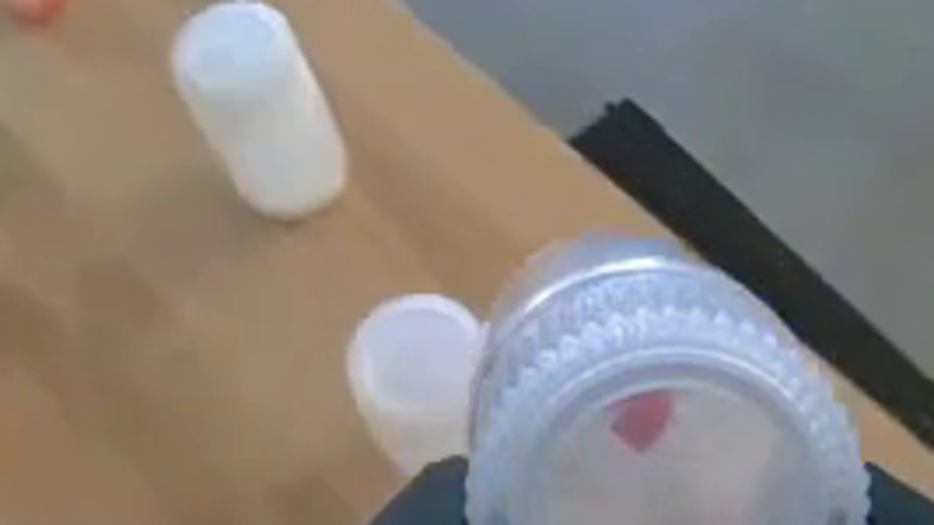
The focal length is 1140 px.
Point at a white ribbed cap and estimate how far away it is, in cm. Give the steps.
Pixel: (662, 449)
Edges: (472, 452), (863, 469)
Size in the image = √((863 − 472)² + (469 − 452)²) = 391 px
Real size ≈ 3.0 cm
Depth = focal length × real size / size in the image = 1140 × 3.0 / 391 = 8.7 cm
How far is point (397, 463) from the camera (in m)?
0.295
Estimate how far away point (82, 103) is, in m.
0.355
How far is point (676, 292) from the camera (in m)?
0.090
